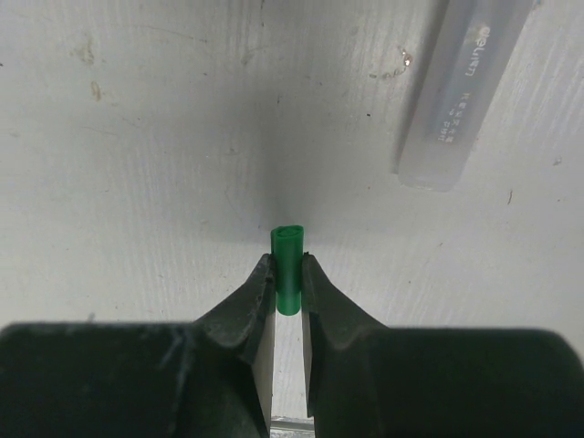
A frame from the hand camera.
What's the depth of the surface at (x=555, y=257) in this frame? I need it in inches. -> 6.3
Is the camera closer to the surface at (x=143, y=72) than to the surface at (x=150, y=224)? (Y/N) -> Y
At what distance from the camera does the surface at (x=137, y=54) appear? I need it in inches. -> 5.0
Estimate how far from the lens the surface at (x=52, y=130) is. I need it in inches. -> 5.5
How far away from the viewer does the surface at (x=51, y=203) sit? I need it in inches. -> 6.2
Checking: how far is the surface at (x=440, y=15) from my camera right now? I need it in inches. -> 4.6
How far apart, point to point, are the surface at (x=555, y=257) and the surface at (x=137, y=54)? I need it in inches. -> 7.7
